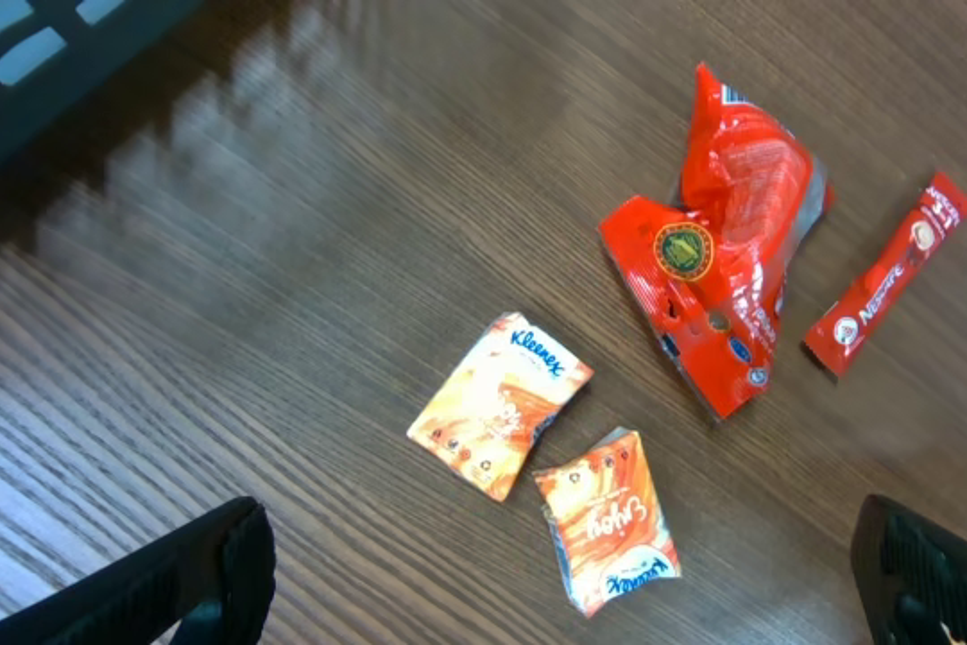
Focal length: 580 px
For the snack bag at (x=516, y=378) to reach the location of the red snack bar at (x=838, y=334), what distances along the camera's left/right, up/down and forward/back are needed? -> 6.9 inches to the right, 0.7 inches up, 2.6 inches forward.
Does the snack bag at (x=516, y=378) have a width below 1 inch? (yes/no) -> No.
